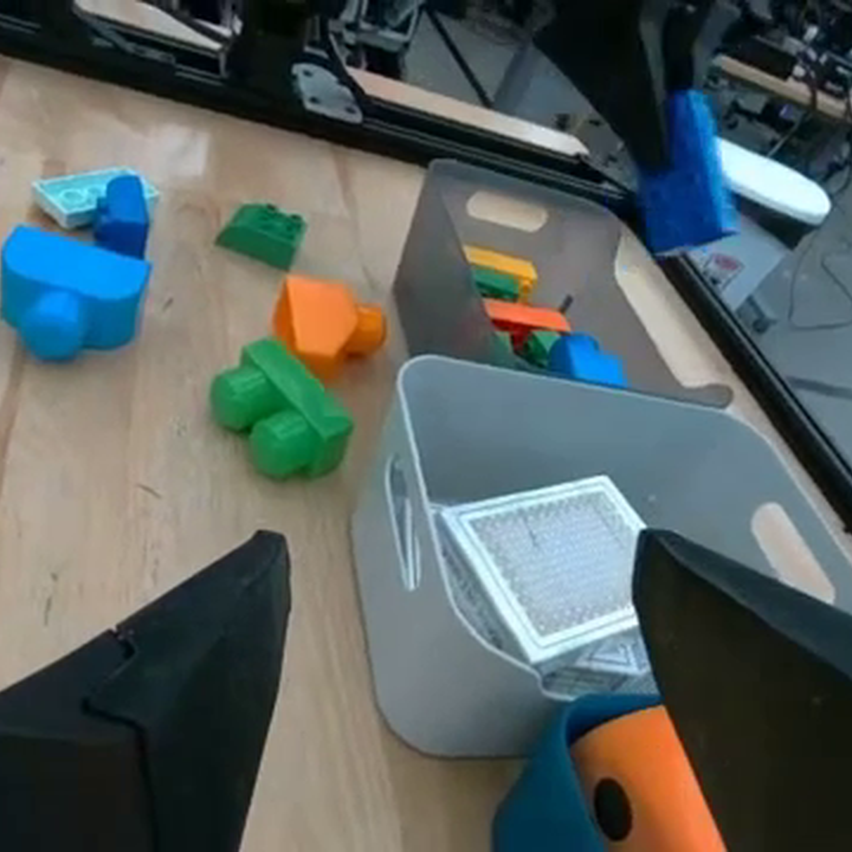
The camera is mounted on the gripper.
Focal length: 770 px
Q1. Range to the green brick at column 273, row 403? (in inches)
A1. 13.6 inches.

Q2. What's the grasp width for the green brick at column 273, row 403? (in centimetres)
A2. 4.0 centimetres.

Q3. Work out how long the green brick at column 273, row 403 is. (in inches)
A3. 2.5 inches.

